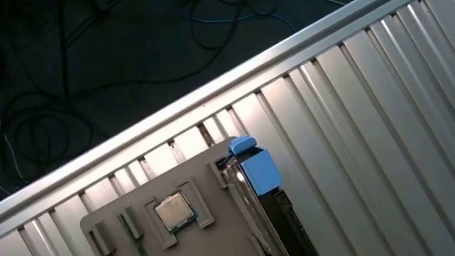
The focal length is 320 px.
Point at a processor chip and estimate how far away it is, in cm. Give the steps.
Pixel: (174, 211)
Edges: (166, 198), (182, 225)
Apparent size = √((182 − 166)² + (225 − 198)²) = 31 px
Actual size ≈ 3.5 cm
Distance = focal length × actual size / apparent size = 320 × 3.5 / 31 = 36.1 cm
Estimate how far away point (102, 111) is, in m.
1.222
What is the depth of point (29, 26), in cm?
122.8
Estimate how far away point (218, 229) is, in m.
0.364
